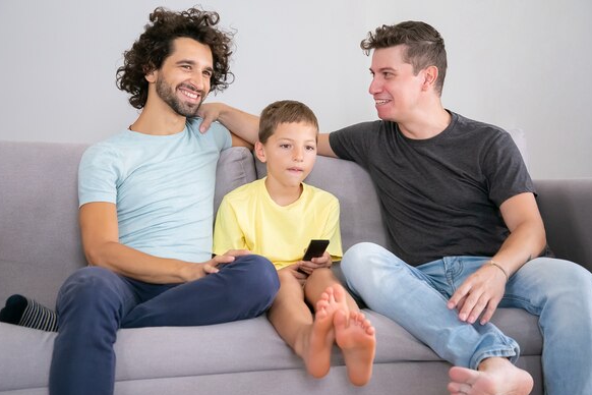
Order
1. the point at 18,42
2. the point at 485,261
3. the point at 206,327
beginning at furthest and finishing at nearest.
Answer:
the point at 18,42
the point at 485,261
the point at 206,327

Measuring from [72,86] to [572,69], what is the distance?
220 centimetres

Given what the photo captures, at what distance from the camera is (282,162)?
2.01 m

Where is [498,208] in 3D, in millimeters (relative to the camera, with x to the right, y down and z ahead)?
(587, 31, 1970)

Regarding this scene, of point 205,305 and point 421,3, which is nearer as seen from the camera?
point 205,305

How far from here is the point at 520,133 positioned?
2417mm

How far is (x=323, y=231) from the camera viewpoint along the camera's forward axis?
202 cm

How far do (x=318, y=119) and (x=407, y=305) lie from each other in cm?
131

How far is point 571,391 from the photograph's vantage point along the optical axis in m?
1.51

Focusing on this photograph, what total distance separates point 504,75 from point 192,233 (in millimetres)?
1752

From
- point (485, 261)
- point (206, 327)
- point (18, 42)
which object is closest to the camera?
point (206, 327)

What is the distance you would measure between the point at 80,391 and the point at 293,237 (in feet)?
2.68

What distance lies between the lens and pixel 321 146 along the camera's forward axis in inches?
90.0

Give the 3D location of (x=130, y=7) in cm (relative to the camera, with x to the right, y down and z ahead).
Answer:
(-65, -74, 265)

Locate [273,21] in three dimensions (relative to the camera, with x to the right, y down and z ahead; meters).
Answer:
(-0.09, -0.72, 2.79)

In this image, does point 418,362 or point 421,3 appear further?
point 421,3

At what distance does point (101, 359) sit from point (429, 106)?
4.09 ft

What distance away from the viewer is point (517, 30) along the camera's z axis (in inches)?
120

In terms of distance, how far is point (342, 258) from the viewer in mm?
1942

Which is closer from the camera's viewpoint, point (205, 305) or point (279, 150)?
point (205, 305)

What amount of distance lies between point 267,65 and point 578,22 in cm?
147

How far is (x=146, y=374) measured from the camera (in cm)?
148

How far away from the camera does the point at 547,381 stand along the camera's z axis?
1.57m
